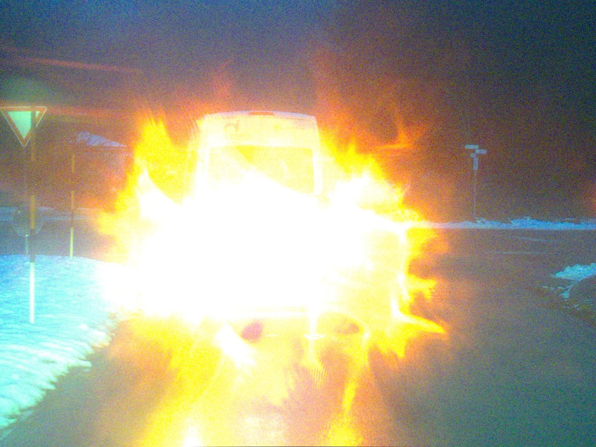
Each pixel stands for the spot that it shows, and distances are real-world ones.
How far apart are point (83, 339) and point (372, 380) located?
288 cm

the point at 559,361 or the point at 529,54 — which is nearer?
the point at 559,361

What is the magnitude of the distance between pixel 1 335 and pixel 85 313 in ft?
7.98

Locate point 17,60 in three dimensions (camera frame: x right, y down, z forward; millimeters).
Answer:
(-5104, -2947, 23205)

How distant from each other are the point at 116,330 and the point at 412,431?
5.48 meters

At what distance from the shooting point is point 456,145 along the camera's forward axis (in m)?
60.6

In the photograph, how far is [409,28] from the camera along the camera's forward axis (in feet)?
200

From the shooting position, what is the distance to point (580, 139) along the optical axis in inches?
2233

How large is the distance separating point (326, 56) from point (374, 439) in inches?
2142

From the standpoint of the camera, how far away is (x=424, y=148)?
6221 cm

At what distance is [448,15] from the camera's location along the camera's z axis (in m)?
58.4

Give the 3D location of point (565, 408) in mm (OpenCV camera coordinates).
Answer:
(1952, 1341, 9336)

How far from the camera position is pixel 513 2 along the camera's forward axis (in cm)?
5674

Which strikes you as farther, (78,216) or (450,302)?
(78,216)

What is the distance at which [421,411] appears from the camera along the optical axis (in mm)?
9124

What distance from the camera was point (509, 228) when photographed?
41211 millimetres

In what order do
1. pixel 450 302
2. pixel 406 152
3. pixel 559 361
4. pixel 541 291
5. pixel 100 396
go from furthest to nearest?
pixel 406 152 > pixel 541 291 > pixel 450 302 > pixel 559 361 > pixel 100 396

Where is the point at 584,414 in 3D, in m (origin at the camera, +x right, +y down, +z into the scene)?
(2.03, 1.34, 9.04)

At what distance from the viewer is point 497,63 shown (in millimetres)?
58558

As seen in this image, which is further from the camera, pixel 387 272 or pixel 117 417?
pixel 387 272

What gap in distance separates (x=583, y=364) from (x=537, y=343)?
1.39 m

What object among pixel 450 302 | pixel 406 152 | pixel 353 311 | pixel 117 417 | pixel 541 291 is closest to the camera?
pixel 117 417

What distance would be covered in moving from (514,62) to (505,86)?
1250 millimetres
